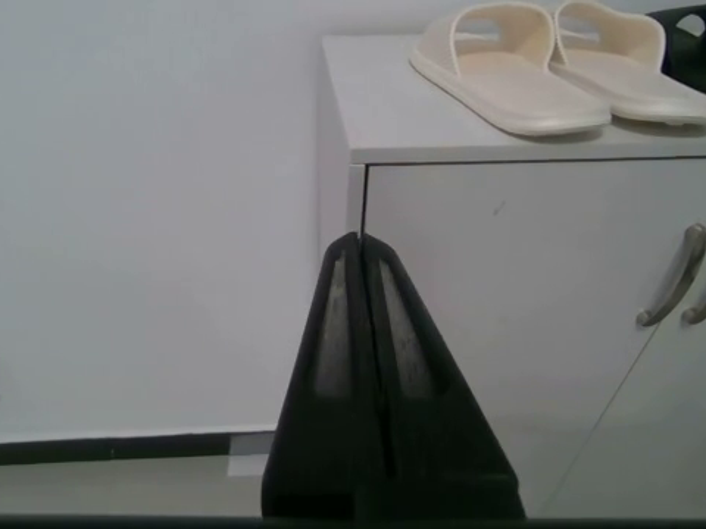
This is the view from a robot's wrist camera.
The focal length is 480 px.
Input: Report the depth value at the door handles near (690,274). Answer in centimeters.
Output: Approximately 29.7cm
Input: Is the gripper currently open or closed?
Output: It is closed.
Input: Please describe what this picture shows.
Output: A dark gripper is positioned in front of a white cabinet with metal handles, on top of which rest a pair of cream slippers and part of a black item, beside a plain white wall.
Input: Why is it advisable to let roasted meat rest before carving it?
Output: Resting allows the juices to redistribute, so that less liquid is lost when the meat is carved.
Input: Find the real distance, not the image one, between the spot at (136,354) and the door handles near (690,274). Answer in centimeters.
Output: Approximately 56.5cm
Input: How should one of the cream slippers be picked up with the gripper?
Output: Grasp the slipper gently by the edge of its upper strap and lift it slowly.
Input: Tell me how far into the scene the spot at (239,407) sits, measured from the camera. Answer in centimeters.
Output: Approximately 67.3cm
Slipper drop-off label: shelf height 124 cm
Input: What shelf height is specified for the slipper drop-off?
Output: The specified shelf height is 124 cm.
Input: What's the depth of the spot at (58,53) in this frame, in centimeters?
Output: Approximately 38.5cm
